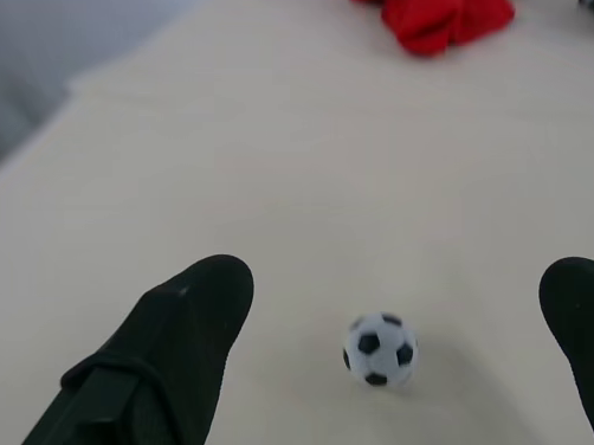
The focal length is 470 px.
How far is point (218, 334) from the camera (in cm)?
8.8
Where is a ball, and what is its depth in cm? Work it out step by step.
Pixel: (380, 349)
Edges: (346, 341), (416, 359)
Size in pixels = √((416 − 346)² + (359 − 341)²) = 72 px
Physical size ≈ 2.3 cm
Depth = focal length × physical size / size in pixels = 470 × 2.3 / 72 = 15.0 cm
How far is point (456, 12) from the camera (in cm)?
41.3
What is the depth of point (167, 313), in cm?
7.1
